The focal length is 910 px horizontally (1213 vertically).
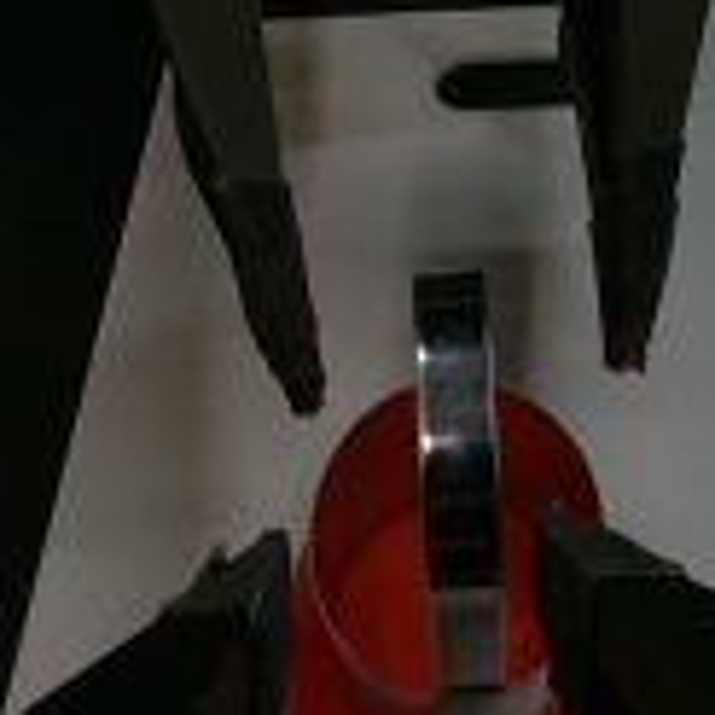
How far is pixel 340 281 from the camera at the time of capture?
28.7 cm

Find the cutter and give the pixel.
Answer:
[456, 526]

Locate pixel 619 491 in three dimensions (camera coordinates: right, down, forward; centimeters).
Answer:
(6.9, 2.7, 23.8)

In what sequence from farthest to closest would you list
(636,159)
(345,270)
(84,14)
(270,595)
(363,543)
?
(84,14)
(345,270)
(363,543)
(636,159)
(270,595)

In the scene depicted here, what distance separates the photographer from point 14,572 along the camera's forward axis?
240mm

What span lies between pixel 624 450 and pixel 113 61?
229mm

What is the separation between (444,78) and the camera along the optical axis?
338 mm

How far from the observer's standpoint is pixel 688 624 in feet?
0.324

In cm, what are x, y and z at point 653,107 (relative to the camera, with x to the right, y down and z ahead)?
(5.4, -3.4, 16.7)

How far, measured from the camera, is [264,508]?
0.801ft

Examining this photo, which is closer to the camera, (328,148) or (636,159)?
(636,159)

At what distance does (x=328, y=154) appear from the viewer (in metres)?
0.320

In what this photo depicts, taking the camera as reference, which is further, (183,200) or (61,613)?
(183,200)

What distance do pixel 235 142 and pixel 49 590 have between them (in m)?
0.119

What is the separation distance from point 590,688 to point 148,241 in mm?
218

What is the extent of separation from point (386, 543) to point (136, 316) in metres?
0.109

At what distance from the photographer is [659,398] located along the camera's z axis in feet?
0.829

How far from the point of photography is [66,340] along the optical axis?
0.931 feet
